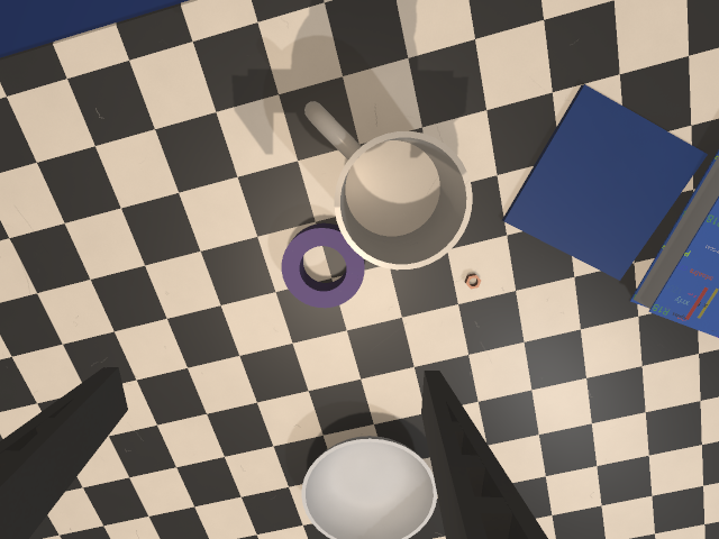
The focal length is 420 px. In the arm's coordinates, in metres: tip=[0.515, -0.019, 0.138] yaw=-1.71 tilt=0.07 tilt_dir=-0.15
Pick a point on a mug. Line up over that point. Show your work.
Mug: at (398, 194)
Spot straight below the gripper: (325, 245)
Gap right in the image ≈ 0.048 m
Gap up in the image ≈ 0.032 m
Image right, in the arm's axes = (cos(yaw), sin(yaw)) = (cos(-1.71), sin(-1.71)) = (-0.139, -0.990)
Image up, in the arm's axes = (-sin(yaw), cos(yaw)) = (0.990, -0.139)
Move = gap right × image right + gap up × image up = 0.048 × (-0.139, -0.990) + 0.032 × (0.990, -0.139) = (0.025, -0.052) m
Target = tip + move = (0.515, -0.019) + (0.025, -0.052) = (0.540, -0.071) m
Length of the move = √(0.025² + (-0.052)²) = 0.058 m
Lined up already (within 0.02 m)? 0.058 ≥ 0.02, so no
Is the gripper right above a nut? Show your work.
Nut: at (475, 284)
Spot straight below the gripper: (325, 245)
Gap right in the image ≈ 0.106 m
Gap up in the image ≈ -0.032 m
Image right, in the arm's axes = (cos(yaw), sin(yaw)) = (cos(-1.71), sin(-1.71)) = (-0.139, -0.990)
Image up, in the arm's axes = (-sin(yaw), cos(yaw)) = (0.990, -0.139)
Move = gap right × image right + gap up × image up = 0.106 × (-0.139, -0.990) + (-0.032) × (0.990, -0.139) = (-0.046, -0.100) m
Target = tip + move = (0.515, -0.019) + (-0.046, -0.100) = (0.469, -0.119) m
Length of the move = √((-0.046)² + (-0.100)²) = 0.110 m
Lined up (within 0.02 m)? 0.110 ≥ 0.02, so no
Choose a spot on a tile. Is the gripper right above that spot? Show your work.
Tile: at (602, 183)
Spot straight below the gripper: (325, 245)
Gap right in the image ≈ 0.185 m
Gap up in the image ≈ 0.041 m
Image right, in the arm's axes = (cos(yaw), sin(yaw)) = (cos(-1.71), sin(-1.71)) = (-0.139, -0.990)
Image up, in the arm's axes = (-sin(yaw), cos(yaw)) = (0.990, -0.139)
Move = gap right × image right + gap up × image up = 0.185 × (-0.139, -0.990) + 0.041 × (0.990, -0.139) = (0.015, -0.189) m
Target = tip + move = (0.515, -0.019) + (0.015, -0.189) = (0.530, -0.208) m
Length of the move = √(0.015² + (-0.189)²) = 0.190 m
Lined up (within 0.02 m)? 0.190 ≥ 0.02, so no
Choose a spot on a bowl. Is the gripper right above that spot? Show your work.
Bowl: at (369, 490)
Spot straight below the gripper: (325, 245)
Gap right in the image ≈ 0.032 m
Gap up in the image ≈ -0.215 m
Image right, in the arm's axes = (cos(yaw), sin(yaw)) = (cos(-1.71), sin(-1.71)) = (-0.139, -0.990)
Image up, in the arm's axes = (-sin(yaw), cos(yaw)) = (0.990, -0.139)
Move = gap right × image right + gap up × image up = 0.032 × (-0.139, -0.990) + (-0.215) × (0.990, -0.139) = (-0.217, -0.002) m
Target = tip + move = (0.515, -0.019) + (-0.217, -0.002) = (0.298, -0.021) m
Length of the move = √((-0.217)² + (-0.002)²) = 0.217 m
Lined up (within 0.02 m)? 0.217 ≥ 0.02, so no
